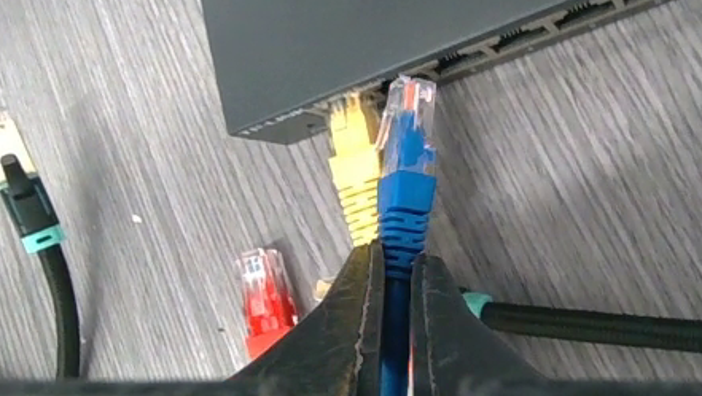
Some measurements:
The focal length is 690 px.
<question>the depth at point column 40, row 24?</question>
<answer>about 245 mm</answer>
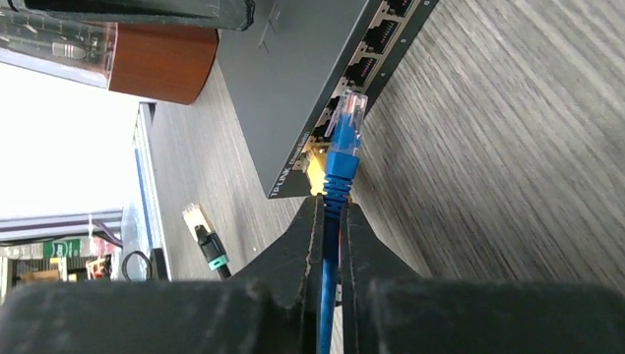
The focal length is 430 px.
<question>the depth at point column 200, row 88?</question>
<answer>about 346 mm</answer>
